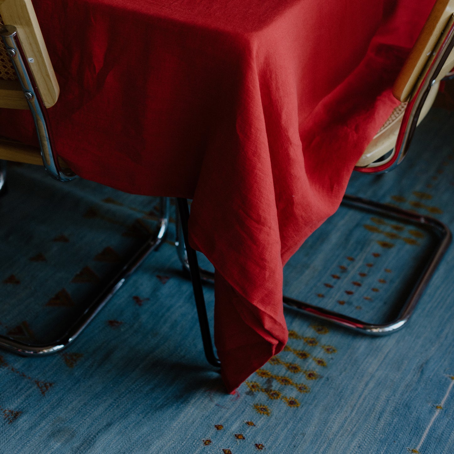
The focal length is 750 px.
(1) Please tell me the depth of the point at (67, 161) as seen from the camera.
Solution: It's 119 centimeters away.
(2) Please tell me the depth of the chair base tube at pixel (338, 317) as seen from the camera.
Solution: It's 143 centimeters away.
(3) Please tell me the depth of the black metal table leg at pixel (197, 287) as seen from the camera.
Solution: It's 129 centimeters away.
